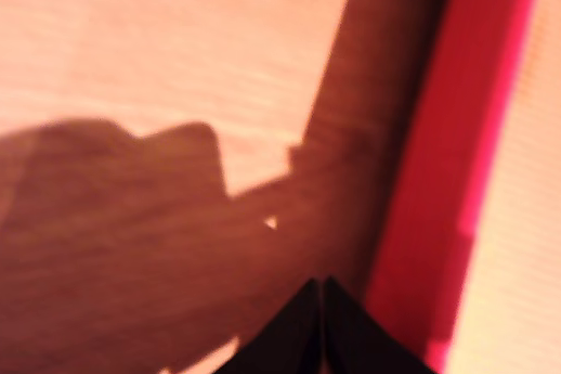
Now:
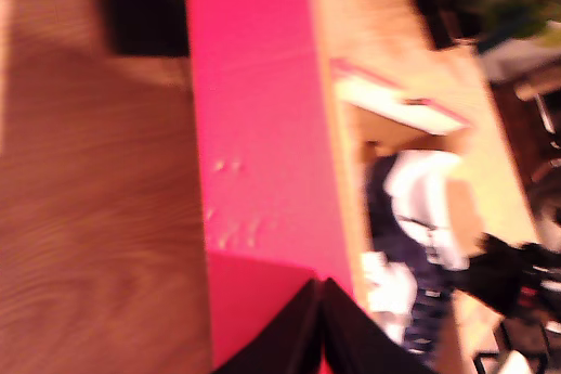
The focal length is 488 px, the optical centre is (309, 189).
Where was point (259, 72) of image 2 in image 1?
out of view
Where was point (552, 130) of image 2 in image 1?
out of view
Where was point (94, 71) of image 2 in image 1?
out of view
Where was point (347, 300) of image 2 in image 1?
on the gripper
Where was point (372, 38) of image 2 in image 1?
out of view
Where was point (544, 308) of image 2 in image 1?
out of view
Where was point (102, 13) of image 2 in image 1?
out of view
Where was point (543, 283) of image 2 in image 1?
out of view
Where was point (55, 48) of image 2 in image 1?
out of view
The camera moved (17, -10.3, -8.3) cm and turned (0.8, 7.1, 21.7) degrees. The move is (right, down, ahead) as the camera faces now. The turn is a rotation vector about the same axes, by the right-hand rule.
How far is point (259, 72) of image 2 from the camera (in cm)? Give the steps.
In image 1: out of view, so can't triangulate
Depth ≈ 14.0 cm
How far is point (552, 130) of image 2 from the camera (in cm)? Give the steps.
In image 1: out of view, so can't triangulate
Depth ≈ 225.7 cm
